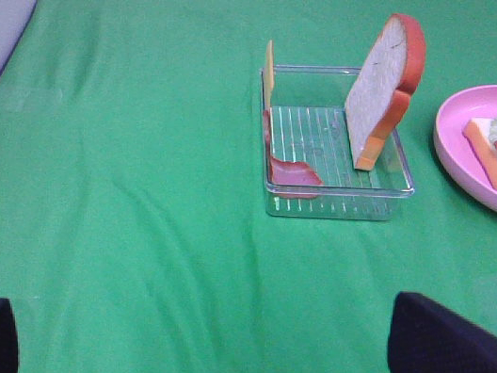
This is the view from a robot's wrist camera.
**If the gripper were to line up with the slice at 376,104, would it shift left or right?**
right

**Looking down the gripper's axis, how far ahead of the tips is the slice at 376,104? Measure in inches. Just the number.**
14.2

